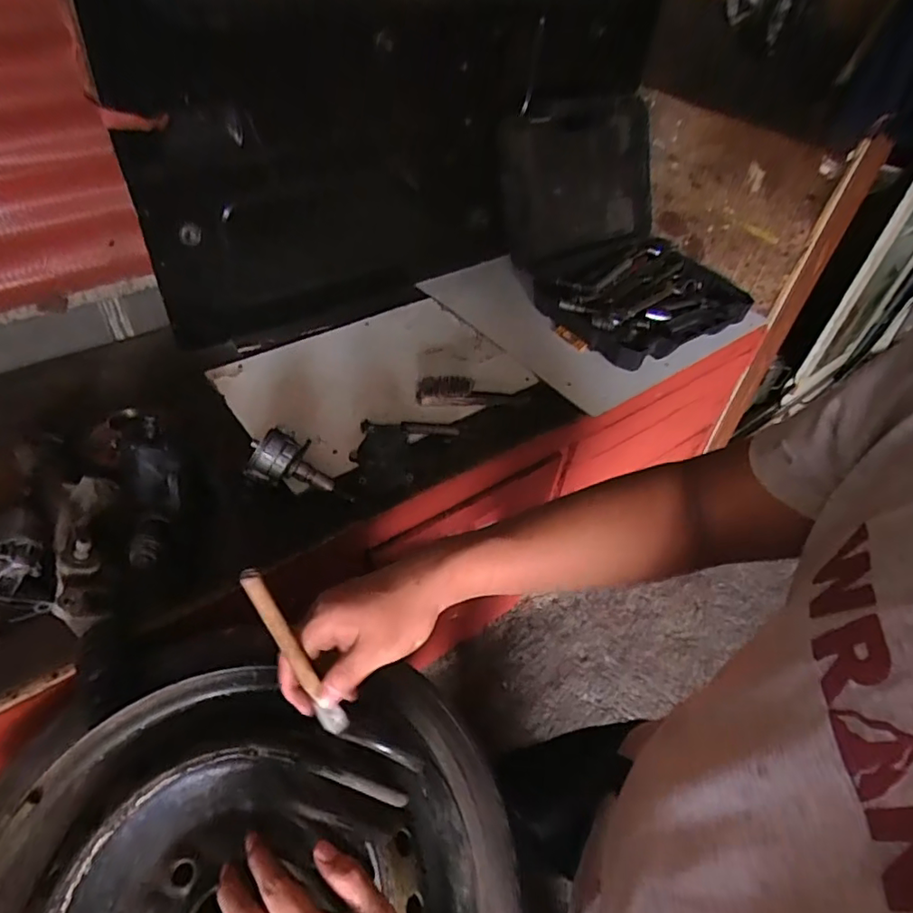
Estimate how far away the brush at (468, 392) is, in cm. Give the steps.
Opposite edges: (416, 390), (528, 392)
Actual span parallel to the image plane ≈ 21.1 cm
Span in pixels = √((528 − 416)² + (392 − 390)²) = 112 px
Focal length ≈ 570 px
Distance from the camera = focal length × actual span ÷ span in pixels = 570 × 21.1 ÷ 112 = 107.4 cm
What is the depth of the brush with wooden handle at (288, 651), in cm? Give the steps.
Opposite edges: (243, 571), (341, 733)
Actual span parallel to the image plane ≈ 12.7 cm
Span in pixels = √((341 − 243)² + (733 − 571)²) = 189 px
Distance from the camera = focal length × actual span ÷ span in pixels = 570 × 12.7 ÷ 189 = 38.3 cm
